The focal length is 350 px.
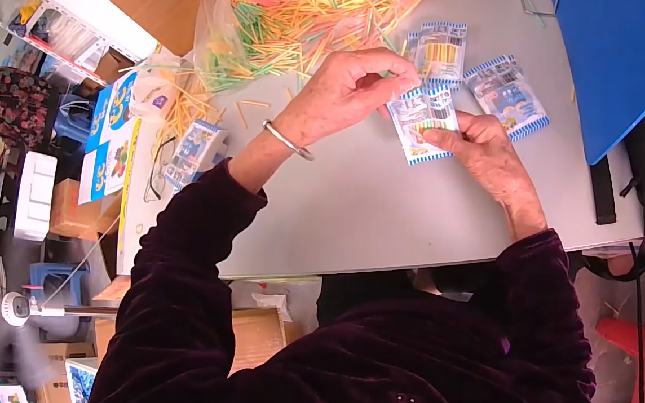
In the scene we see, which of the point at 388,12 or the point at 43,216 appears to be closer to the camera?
the point at 388,12

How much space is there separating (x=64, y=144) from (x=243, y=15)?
225.8 cm

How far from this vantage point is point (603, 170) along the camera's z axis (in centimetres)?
29.1

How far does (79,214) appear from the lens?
5.342ft

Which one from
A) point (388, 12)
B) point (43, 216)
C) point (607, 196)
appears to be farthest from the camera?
point (43, 216)

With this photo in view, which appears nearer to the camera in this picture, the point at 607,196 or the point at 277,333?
the point at 607,196

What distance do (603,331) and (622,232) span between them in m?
0.72

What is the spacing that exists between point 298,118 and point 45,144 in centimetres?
223.8

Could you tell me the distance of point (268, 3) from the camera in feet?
1.76

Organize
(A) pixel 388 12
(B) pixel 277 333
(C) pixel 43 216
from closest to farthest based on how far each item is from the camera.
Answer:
(A) pixel 388 12
(B) pixel 277 333
(C) pixel 43 216

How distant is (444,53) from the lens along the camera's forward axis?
0.40 meters

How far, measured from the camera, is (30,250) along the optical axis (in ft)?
4.91

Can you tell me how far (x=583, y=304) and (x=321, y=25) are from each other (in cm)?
97.9

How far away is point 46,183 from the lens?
1.50 metres

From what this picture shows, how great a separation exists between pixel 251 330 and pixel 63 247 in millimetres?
2176

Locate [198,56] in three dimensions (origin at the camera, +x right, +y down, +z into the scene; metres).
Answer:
(-0.226, -0.259, 0.554)

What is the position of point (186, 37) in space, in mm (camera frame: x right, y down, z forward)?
(-264, -310, 570)

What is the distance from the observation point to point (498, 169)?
288 mm

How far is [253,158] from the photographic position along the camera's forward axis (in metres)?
0.31

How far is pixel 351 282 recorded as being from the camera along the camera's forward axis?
651 mm

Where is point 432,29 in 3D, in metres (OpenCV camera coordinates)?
(0.146, -0.240, 0.418)

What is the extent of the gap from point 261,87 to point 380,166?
0.829 ft
